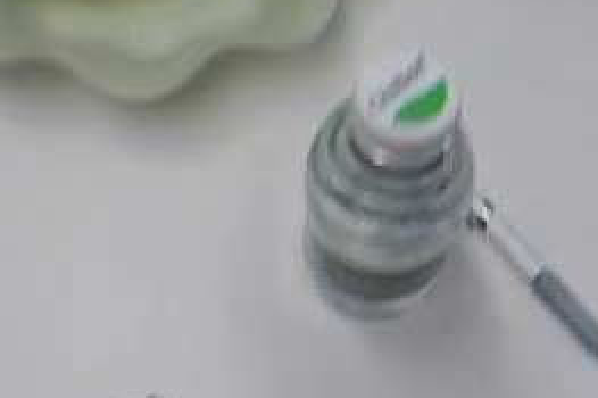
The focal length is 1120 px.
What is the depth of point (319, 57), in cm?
50.9
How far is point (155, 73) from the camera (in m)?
0.477
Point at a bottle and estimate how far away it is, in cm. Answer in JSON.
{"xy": [392, 162], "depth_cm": 32.7}
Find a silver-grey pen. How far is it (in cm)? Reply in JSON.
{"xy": [487, 224], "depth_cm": 48.3}
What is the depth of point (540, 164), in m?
0.495
